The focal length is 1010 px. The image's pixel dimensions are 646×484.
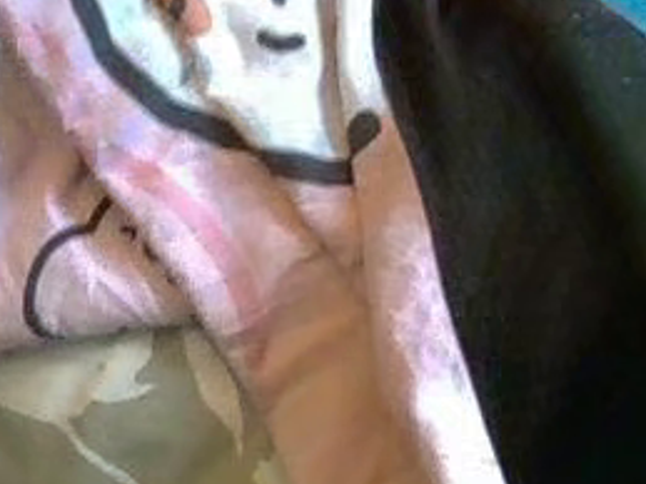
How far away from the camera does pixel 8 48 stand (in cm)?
32.6

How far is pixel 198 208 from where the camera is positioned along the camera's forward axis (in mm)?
343

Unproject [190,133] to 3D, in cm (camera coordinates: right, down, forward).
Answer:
(-4.7, -3.8, 34.4)

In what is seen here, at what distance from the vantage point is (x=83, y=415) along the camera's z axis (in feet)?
1.158

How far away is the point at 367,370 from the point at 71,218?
0.377 ft

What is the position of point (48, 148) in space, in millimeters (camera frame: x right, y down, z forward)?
(-97, -33, 339)

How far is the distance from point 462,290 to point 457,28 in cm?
2.2

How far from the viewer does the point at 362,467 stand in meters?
0.306

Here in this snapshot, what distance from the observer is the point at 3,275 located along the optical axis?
340mm

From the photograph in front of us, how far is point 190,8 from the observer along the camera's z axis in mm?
345

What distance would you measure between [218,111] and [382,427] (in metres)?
0.121

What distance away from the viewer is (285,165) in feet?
1.143

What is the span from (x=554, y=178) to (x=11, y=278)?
11.79 inches

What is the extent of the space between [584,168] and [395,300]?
0.798 ft

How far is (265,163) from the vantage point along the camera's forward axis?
348mm

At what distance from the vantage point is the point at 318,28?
1.177ft

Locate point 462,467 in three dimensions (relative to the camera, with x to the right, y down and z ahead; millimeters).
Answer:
(36, 61, 284)
